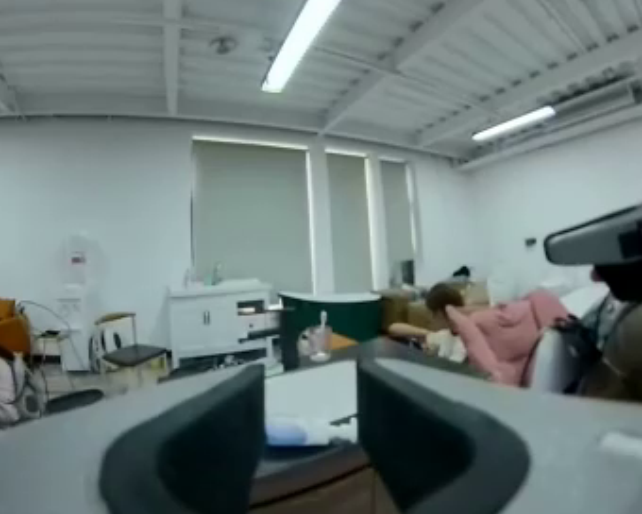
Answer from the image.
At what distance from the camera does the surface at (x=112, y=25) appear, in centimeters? 141.9 centimeters.
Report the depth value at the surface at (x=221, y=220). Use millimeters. 3174 millimeters.
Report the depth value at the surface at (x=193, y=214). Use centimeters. 301.3 centimeters.
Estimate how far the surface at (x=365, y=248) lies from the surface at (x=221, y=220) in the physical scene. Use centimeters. 203.3 centimeters.
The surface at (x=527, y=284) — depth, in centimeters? 421.8 centimeters.
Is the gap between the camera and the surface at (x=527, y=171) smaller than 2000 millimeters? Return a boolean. False
